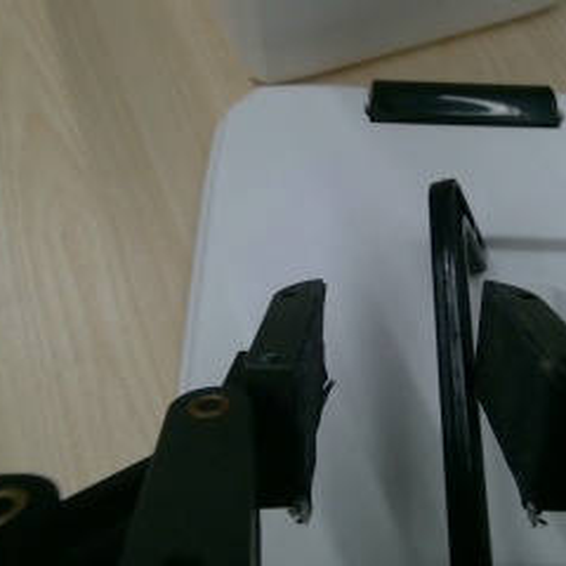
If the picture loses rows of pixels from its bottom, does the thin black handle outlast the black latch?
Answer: no
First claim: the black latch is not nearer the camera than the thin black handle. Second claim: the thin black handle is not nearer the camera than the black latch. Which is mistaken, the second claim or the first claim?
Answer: the second claim
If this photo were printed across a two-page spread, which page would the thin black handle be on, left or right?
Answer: right
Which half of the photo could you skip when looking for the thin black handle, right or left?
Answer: left
